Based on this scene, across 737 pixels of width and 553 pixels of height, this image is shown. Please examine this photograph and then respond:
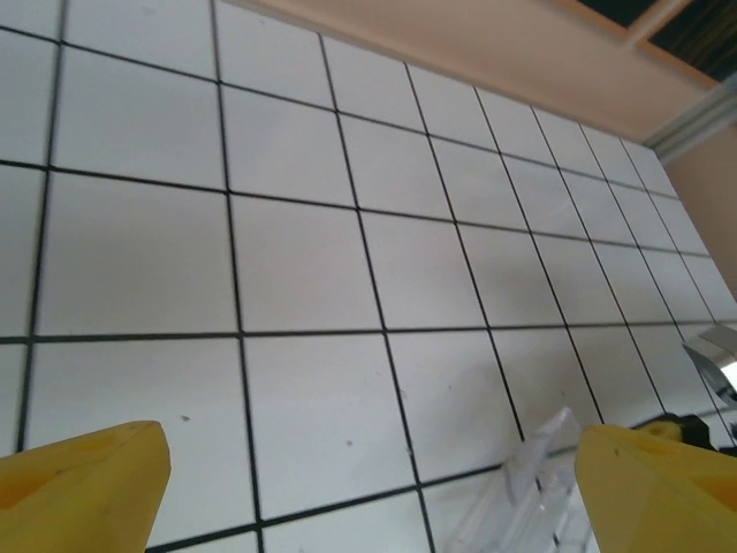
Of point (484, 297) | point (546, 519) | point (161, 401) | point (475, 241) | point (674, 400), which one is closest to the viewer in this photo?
point (161, 401)

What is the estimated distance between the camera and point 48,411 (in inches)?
8.06

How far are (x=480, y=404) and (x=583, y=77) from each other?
0.493m

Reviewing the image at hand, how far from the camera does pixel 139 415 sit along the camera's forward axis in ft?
0.728

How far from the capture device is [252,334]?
0.268 metres

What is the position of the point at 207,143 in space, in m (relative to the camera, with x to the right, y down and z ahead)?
(-0.109, -0.094, 0.313)

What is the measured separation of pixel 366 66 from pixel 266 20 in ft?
0.334

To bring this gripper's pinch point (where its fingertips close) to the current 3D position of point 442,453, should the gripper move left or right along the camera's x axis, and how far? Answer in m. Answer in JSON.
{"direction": "right", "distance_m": 0.048}

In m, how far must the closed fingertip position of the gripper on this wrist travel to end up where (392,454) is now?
0.198

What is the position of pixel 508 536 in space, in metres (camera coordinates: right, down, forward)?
(0.091, 0.165, 0.291)

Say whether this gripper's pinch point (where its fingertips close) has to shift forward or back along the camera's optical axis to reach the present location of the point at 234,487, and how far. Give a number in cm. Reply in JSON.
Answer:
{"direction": "forward", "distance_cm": 13.4}

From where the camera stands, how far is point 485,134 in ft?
1.633

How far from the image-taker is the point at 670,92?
2.198 feet

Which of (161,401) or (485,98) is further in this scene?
(485,98)

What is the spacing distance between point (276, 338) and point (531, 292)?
249 millimetres

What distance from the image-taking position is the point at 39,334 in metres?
0.216

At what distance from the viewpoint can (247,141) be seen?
33.0 cm

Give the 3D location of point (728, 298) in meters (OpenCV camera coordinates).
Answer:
(0.499, 0.027, 0.622)

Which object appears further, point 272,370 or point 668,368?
point 668,368

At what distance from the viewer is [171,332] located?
24.6 cm

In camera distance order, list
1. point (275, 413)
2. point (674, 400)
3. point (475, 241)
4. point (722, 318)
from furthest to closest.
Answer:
point (722, 318)
point (674, 400)
point (475, 241)
point (275, 413)

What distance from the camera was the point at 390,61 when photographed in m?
0.470

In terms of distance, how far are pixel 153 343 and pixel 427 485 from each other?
0.181 metres

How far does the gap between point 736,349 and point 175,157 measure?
0.339 m

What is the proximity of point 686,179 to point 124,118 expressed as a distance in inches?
32.08

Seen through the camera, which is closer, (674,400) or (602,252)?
(674,400)

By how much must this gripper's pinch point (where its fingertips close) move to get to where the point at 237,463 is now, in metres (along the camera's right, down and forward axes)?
(-0.068, 0.061, 0.140)
